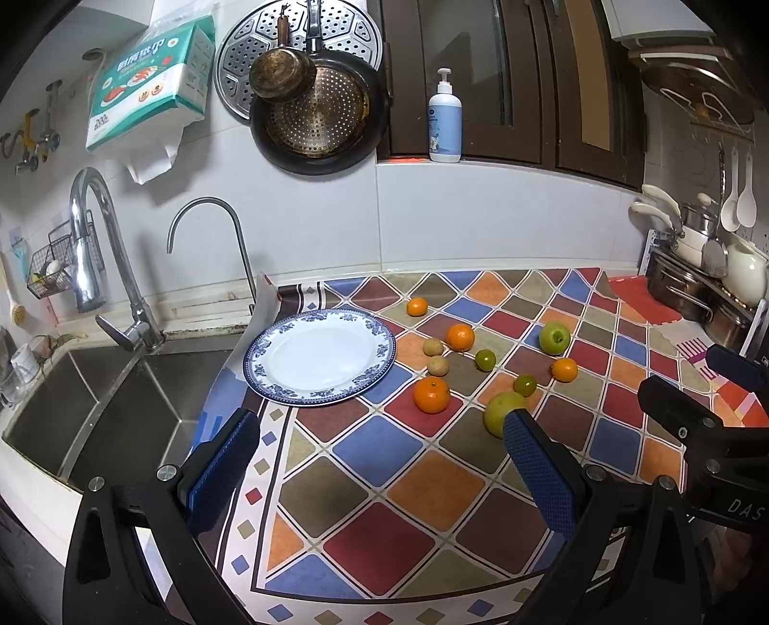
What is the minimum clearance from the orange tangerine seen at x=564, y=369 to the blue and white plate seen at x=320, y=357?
21 centimeters
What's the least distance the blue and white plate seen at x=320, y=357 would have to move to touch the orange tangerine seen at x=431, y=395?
6 centimeters
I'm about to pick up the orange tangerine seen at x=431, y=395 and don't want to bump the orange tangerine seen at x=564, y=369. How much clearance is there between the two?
15 centimeters
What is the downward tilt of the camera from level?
30°
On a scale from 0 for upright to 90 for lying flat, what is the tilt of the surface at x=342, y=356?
88°
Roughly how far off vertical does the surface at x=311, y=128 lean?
5°
